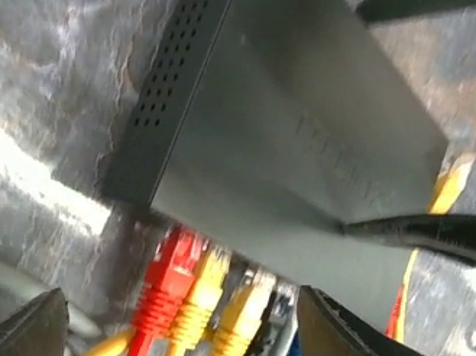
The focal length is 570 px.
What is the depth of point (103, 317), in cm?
18.8
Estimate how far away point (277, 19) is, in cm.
17.8
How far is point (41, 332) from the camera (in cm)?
12.3
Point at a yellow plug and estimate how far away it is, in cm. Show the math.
Position in the image: (240, 320)
Opposite edges: (223, 311), (258, 329)
Span in pixels = sqrt((258 - 223)^2 + (329 - 311)^2) = 39 px
Real span ≈ 1.5 cm
Distance from the camera = focal length * real span / span in pixels = 570 * 1.5 / 39 = 21.9 cm
